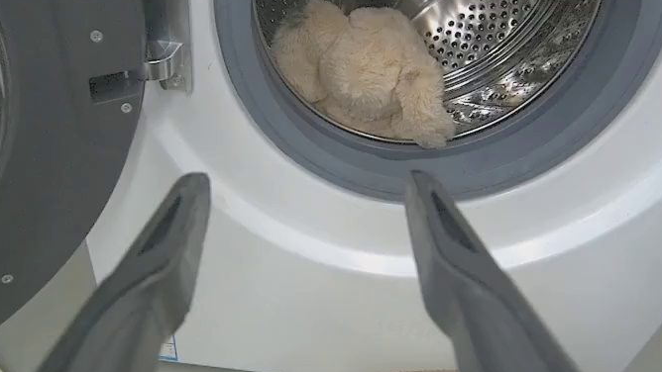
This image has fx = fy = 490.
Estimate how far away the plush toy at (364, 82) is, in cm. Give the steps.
Physical size ~ 12.5 cm
Opposite edges: (353, 127), (383, 9)
Apparent size = sqrt((383 - 353)**2 + (127 - 9)**2) = 122 px
Distance = focal length * physical size / apparent size = 490 * 12.5 / 122 = 50.2 cm
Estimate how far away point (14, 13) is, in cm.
27.4
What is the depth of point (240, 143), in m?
0.44
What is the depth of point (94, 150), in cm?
34.7
